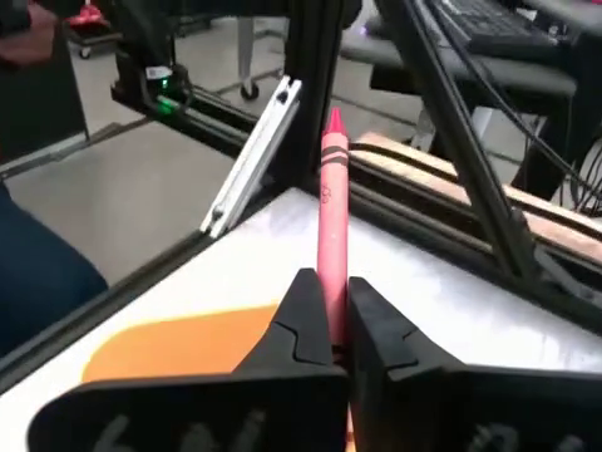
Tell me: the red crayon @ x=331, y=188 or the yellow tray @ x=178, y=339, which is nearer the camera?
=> The red crayon.
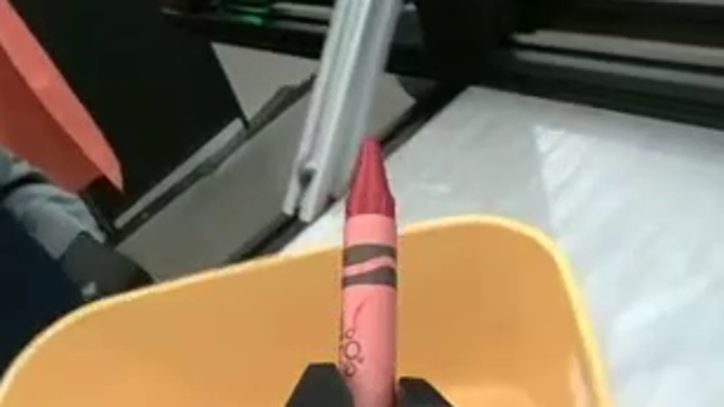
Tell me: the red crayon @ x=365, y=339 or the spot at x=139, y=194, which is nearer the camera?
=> The red crayon @ x=365, y=339.
